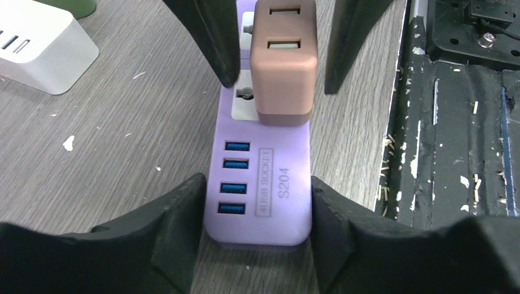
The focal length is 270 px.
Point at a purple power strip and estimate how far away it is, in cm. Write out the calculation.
Location: (266, 220)
Edges: (211, 165), (310, 175)
Size in pixels = √((310 - 211)² + (175 - 165)²) = 100 px
Actual size ≈ 4.7 cm
Depth = focal length × actual size / size in pixels = 270 × 4.7 / 100 = 12.7 cm
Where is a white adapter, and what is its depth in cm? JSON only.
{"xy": [49, 51], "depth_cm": 16.4}
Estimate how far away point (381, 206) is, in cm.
15.0
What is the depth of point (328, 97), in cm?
18.0
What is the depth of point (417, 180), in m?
0.15
